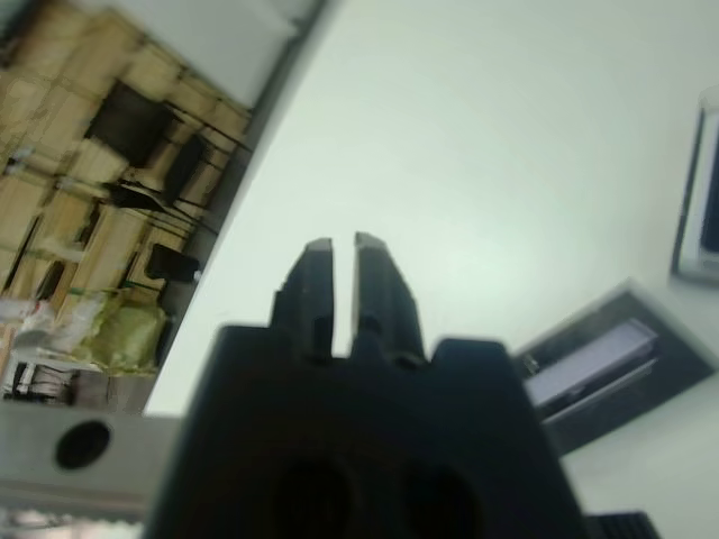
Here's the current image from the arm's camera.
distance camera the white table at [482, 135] Around 285 mm.
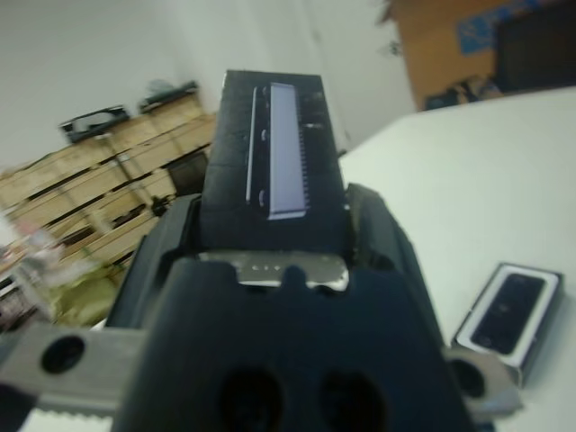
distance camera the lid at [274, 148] Around 110 mm.
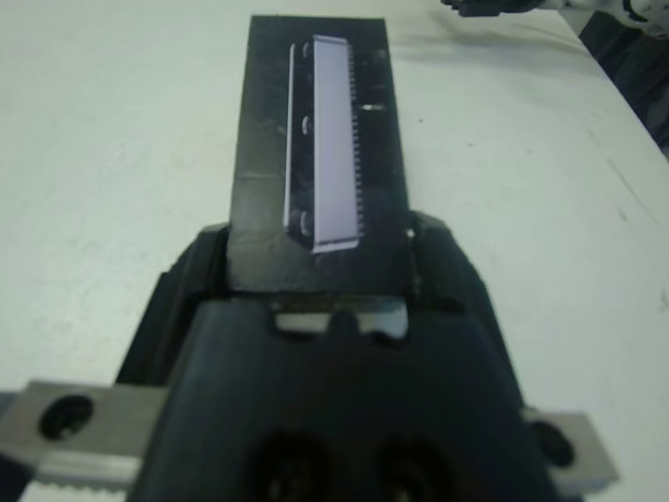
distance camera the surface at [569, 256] Around 155 mm.
